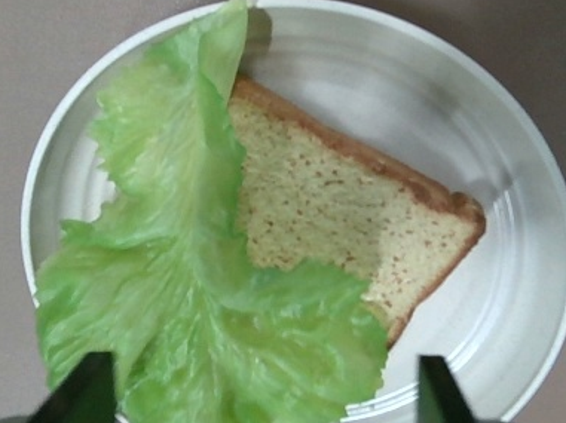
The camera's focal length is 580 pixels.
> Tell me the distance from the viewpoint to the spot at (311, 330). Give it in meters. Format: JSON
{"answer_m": 0.207}
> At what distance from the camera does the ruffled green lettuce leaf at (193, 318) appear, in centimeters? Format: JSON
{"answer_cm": 20.6}
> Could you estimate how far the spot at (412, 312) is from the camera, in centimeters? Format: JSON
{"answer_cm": 21.4}
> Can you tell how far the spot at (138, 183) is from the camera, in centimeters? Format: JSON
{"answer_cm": 19.7}
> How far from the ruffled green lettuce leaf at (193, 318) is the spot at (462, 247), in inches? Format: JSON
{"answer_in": 3.8}
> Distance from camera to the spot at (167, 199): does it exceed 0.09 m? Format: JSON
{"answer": true}
